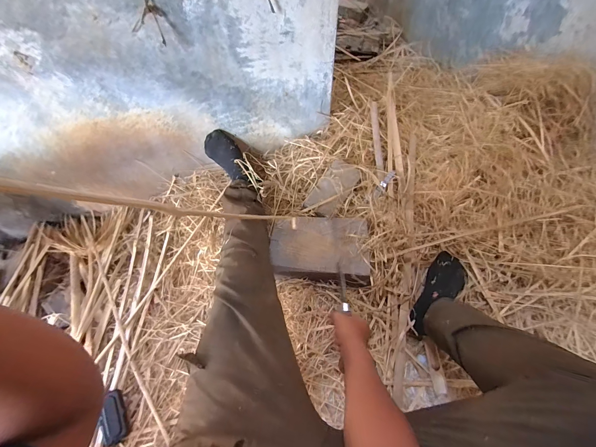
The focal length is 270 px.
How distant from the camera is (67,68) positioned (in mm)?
594

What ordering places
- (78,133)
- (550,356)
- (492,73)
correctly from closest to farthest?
1. (550,356)
2. (78,133)
3. (492,73)

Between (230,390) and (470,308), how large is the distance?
1.583ft

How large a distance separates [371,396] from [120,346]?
0.677 m

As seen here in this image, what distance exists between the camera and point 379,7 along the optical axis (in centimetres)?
149.1

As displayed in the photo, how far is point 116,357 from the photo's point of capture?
712 millimetres

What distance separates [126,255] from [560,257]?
1.217 metres

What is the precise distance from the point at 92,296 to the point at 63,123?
1.568 feet

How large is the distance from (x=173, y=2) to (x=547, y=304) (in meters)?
1.093

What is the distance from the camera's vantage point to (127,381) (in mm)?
684

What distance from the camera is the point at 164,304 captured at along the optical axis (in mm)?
790

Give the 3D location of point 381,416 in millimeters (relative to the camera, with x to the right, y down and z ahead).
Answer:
(102, 239, 331)

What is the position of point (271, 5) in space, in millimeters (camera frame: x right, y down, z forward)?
(-59, -496, 611)

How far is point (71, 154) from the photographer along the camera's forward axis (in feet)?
2.499

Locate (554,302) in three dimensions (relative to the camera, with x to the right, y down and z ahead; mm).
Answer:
(617, 191, 646)

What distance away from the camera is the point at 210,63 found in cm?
67.5

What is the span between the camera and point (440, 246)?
2.538 ft

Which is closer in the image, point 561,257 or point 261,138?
point 561,257

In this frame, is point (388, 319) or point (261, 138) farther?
point (261, 138)

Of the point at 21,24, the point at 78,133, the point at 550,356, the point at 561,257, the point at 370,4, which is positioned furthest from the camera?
the point at 370,4

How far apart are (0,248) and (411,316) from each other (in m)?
1.296

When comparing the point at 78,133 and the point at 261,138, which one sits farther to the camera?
the point at 261,138

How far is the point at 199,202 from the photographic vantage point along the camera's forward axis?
0.938 metres
